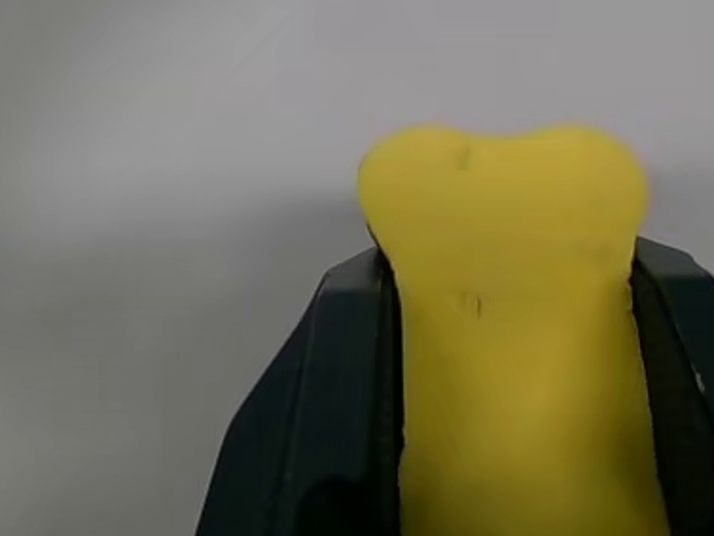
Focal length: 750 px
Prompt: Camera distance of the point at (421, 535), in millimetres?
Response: 79mm.

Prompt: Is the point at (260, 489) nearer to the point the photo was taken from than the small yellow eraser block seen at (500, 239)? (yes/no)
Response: Yes.

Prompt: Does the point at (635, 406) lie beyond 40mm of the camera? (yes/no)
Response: Yes.

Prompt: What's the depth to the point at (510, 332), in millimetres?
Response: 86mm.

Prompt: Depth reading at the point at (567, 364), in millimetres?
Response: 84mm.

